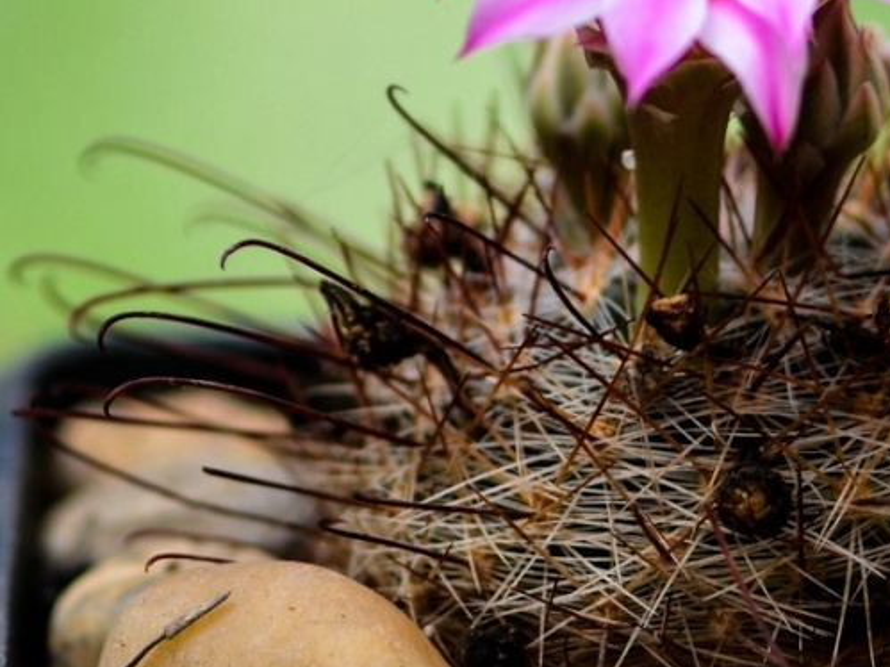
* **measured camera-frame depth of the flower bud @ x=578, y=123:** 15.9 cm
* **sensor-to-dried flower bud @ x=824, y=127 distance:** 14.9 cm
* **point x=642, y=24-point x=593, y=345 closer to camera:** point x=642, y=24
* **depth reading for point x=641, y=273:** 15.0 cm
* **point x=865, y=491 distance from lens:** 14.9 cm
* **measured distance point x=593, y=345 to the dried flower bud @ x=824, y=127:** 1.5 cm
